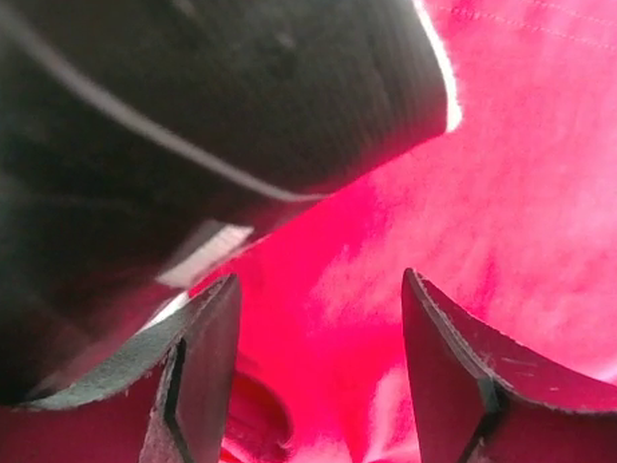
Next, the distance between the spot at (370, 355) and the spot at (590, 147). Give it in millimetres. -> 101
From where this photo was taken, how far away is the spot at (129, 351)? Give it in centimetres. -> 9.2
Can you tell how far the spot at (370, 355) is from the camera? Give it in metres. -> 0.179
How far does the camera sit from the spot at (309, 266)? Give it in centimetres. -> 16.9
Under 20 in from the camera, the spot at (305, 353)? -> yes
